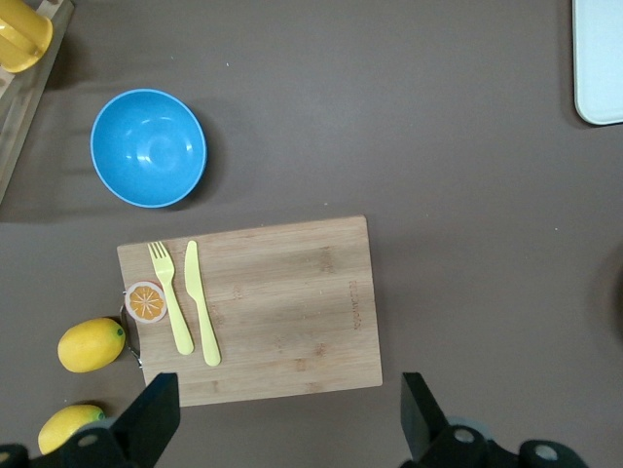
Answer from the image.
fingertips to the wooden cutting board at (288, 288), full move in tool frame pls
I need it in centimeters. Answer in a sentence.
The hand-frame displacement from the fingertips to the wooden cutting board at (288, 288) is 2.5 centimeters left, 3.3 centimeters down and 33.6 centimeters forward.
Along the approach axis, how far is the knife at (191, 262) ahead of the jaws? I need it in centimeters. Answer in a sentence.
Moving straight along its axis, the tool tip reaches the level of the knife at (191, 262) after 33.3 centimeters.
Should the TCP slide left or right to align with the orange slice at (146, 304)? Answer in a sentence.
To reach the orange slice at (146, 304), the hand has to go left.
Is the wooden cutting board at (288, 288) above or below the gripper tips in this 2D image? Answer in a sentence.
In the 2D image, the wooden cutting board at (288, 288) is above the gripper tips.
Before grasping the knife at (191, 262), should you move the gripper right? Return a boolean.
false
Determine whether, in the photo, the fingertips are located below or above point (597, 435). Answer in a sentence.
In the photo, the fingertips are above point (597, 435).
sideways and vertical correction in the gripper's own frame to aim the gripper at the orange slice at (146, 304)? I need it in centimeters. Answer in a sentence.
To center the orange slice at (146, 304) on the tool axis, the gripper moves 21.5 centimeters left and 5.6 centimeters down.
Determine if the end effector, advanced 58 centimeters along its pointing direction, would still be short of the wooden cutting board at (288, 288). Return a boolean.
false
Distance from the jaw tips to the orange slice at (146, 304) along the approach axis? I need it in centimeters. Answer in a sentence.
Depth-wise, along the approach, the orange slice at (146, 304) lies in front of the fingers by 33.5 centimeters.
